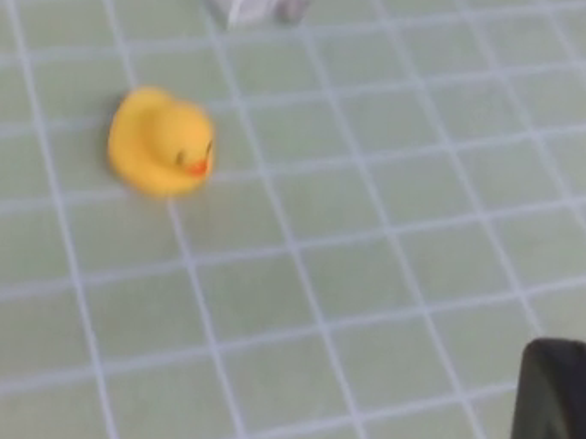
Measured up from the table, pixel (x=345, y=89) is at 0.0 centimetres.
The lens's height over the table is 37.7 centimetres.
